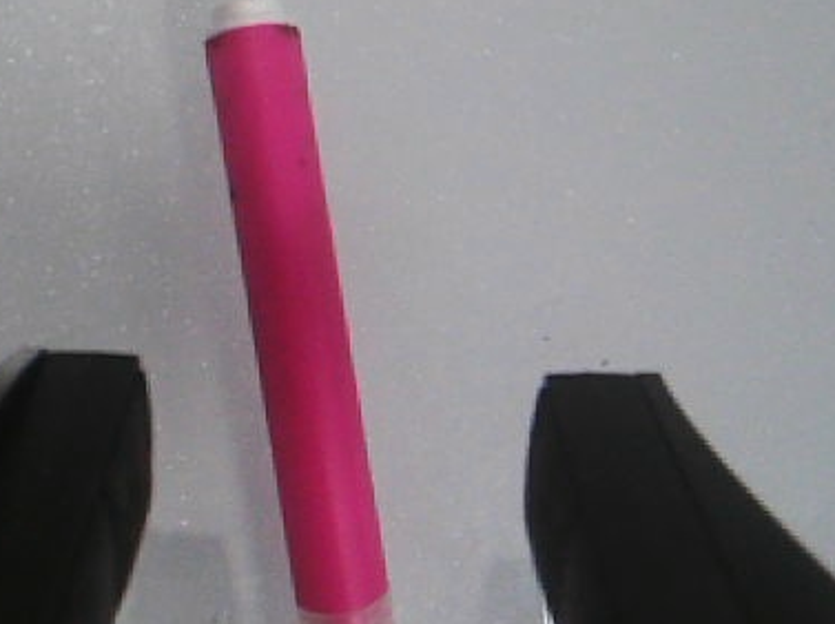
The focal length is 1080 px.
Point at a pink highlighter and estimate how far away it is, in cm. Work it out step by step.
Pixel: (255, 45)
Edge pixels: (263, 393), (355, 378)
Size in the image = √((355 − 263)² + (393 − 378)²) = 93 px
True size ≈ 1.5 cm
Depth = focal length × true size / size in the image = 1080 × 1.5 / 93 = 17.4 cm
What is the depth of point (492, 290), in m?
0.190
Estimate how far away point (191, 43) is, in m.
0.185
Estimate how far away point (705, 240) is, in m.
0.197
